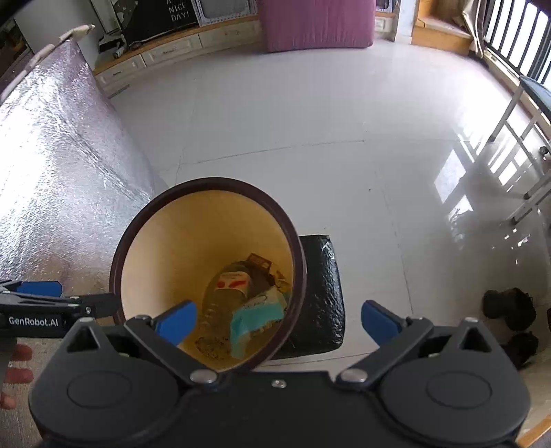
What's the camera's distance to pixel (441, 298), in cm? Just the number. 70.3
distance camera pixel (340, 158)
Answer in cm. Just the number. 95.2
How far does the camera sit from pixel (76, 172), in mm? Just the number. 296
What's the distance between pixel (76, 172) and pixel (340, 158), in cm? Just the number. 88.4
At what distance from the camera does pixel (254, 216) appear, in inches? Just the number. 13.6
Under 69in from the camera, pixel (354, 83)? yes
